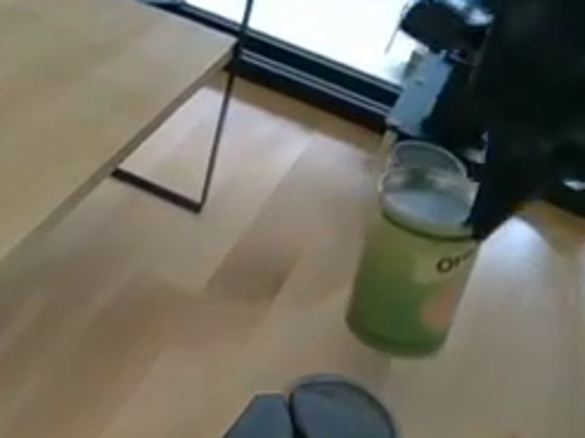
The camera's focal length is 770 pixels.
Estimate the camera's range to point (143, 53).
48 centimetres
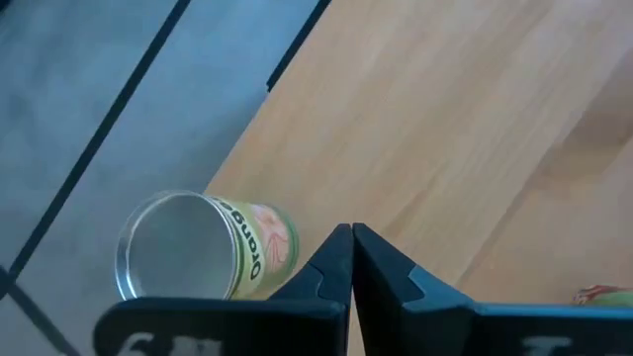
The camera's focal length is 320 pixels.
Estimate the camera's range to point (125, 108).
143 centimetres
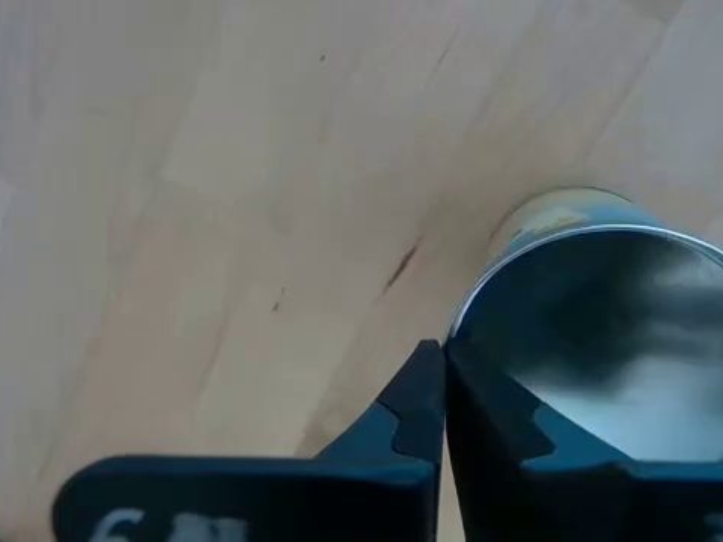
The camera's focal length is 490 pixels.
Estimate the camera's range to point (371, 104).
18 centimetres
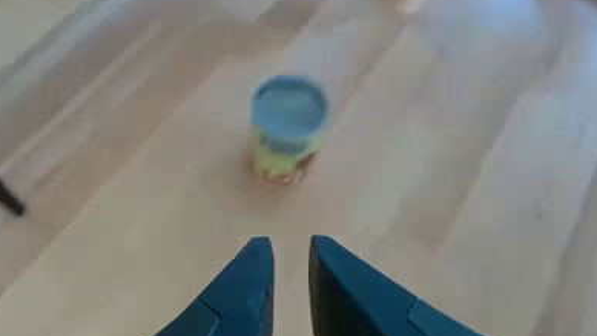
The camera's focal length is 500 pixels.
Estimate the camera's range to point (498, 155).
51 centimetres
